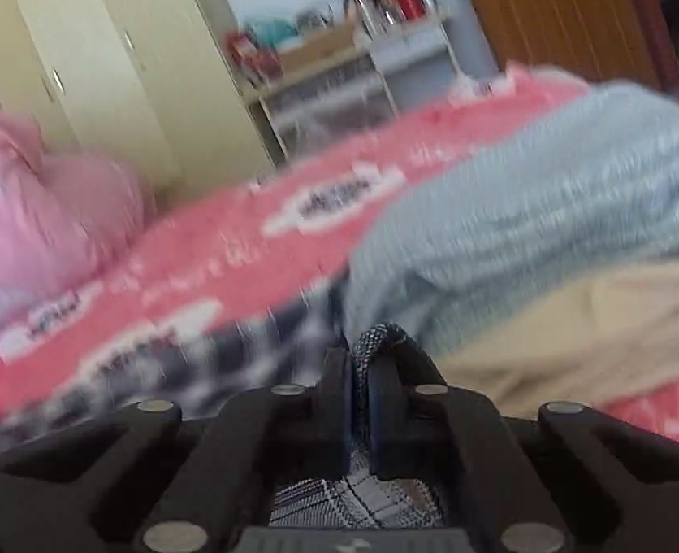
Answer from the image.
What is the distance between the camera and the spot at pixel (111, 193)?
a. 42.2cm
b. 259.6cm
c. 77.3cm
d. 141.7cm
d
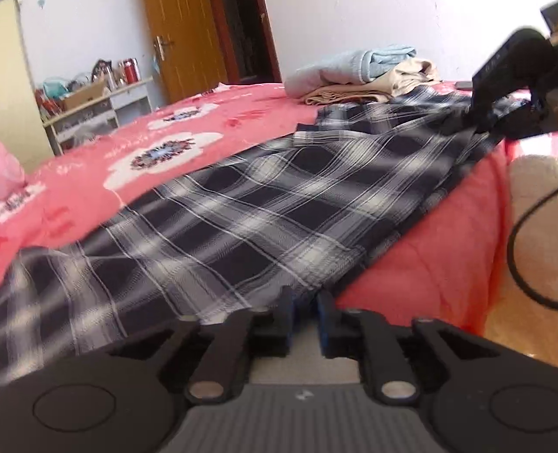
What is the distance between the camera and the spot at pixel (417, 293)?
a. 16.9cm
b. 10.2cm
a
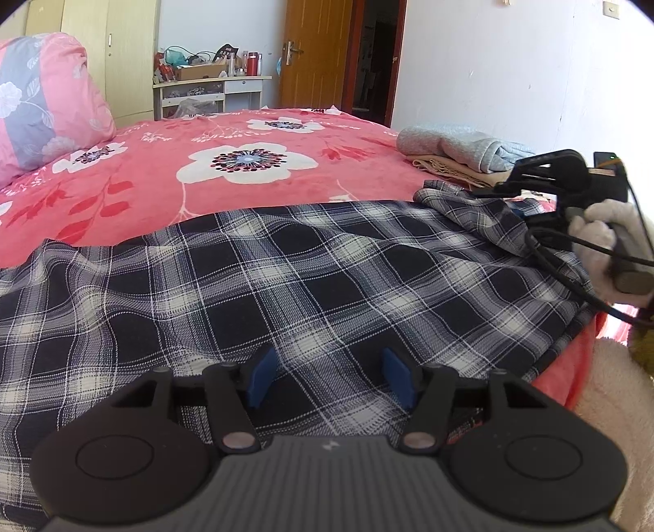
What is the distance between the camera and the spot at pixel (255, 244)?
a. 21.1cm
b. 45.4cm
a
